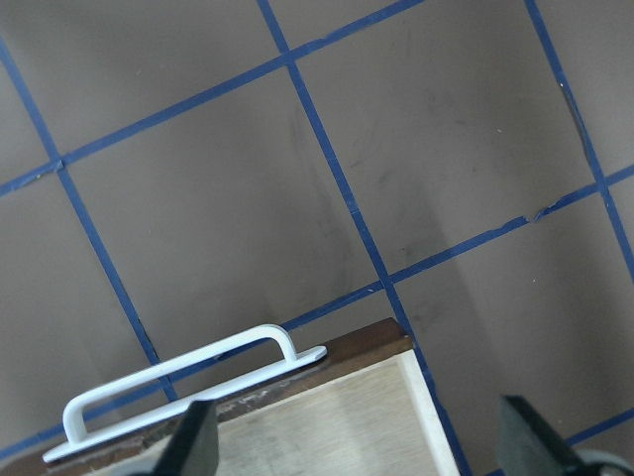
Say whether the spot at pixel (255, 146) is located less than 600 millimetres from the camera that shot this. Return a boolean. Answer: true
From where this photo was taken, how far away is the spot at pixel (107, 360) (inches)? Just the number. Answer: 18.0
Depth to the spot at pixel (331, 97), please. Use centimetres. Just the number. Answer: 44.4
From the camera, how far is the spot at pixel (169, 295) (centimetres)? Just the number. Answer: 45.4
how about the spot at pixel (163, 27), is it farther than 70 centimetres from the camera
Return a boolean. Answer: false
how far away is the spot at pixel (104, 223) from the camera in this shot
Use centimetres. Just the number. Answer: 44.6
